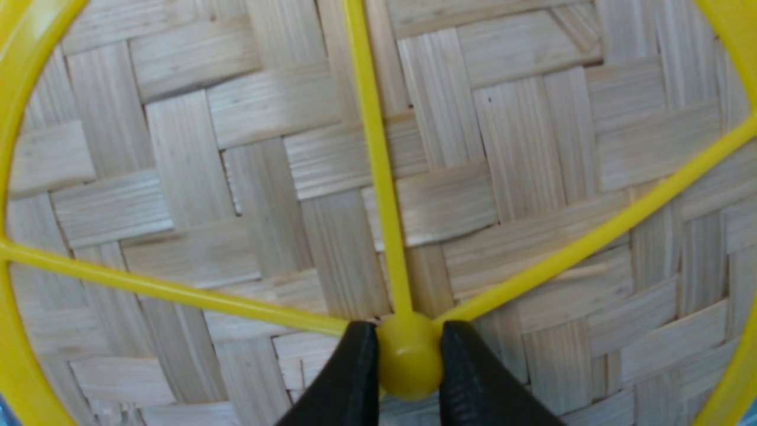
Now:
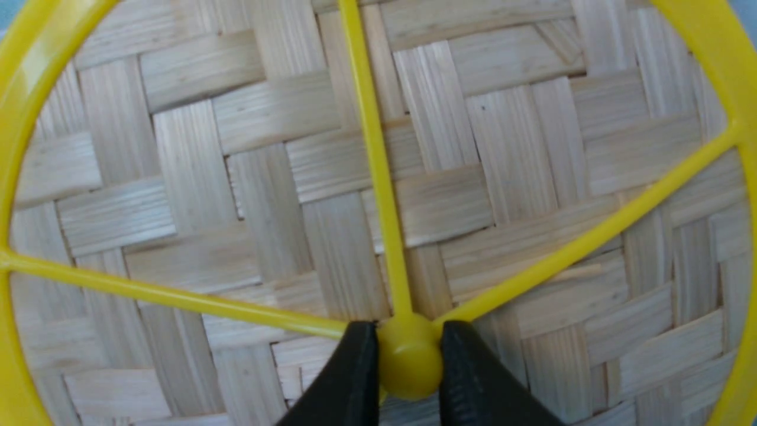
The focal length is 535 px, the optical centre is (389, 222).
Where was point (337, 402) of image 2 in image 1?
on the gripper
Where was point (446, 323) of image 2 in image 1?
on the gripper
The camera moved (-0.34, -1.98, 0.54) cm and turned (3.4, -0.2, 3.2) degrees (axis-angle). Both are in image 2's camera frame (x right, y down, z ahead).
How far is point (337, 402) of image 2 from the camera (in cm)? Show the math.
Same point in image 1: it moves with the camera, so can't triangulate
Estimated depth ≈ 8.2 cm
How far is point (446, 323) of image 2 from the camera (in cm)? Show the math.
Same point in image 1: it moves with the camera, so can't triangulate
Estimated depth ≈ 11.3 cm
